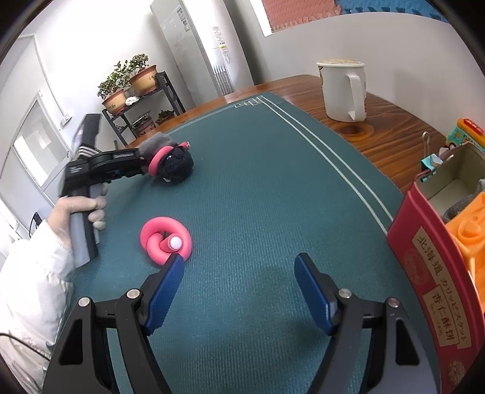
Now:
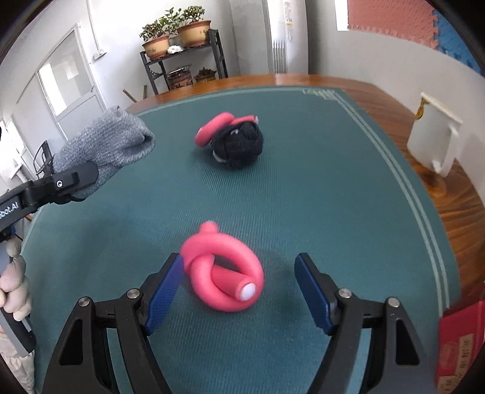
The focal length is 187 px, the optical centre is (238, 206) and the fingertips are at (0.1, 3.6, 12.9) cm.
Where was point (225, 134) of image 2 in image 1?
[163, 161]
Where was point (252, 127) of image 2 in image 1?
[180, 150]
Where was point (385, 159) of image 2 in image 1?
[301, 133]
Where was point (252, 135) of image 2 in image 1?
[180, 155]
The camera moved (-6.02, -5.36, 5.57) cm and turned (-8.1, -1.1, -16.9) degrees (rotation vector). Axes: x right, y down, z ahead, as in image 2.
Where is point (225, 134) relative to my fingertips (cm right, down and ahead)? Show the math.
Same point in image 1: (163, 161)
Lens distortion: too large to triangulate
Depth ≈ 17.7 cm
Right of the camera ≈ -1.3 cm
Down from the camera ≈ -7.2 cm
From the fingertips = (right, down, depth) − fingertips = (-1.3, -7.2, 17.7) − (0.1, 3.6, 12.9) = (-1.4, -10.8, 4.8) cm
If I closed now, would that point be between the fingertips? no
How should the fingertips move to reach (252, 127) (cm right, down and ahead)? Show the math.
Same point in image 1: (180, 150)
Lens distortion: too large to triangulate
Depth ≈ 18.0 cm
Right of the camera ≈ 1.4 cm
Down from the camera ≈ -8.2 cm
From the fingertips = (right, down, depth) − fingertips = (1.4, -8.2, 18.0) − (0.1, 3.6, 12.9) = (1.3, -11.8, 5.1) cm
If I closed now, would that point be between the fingertips? no
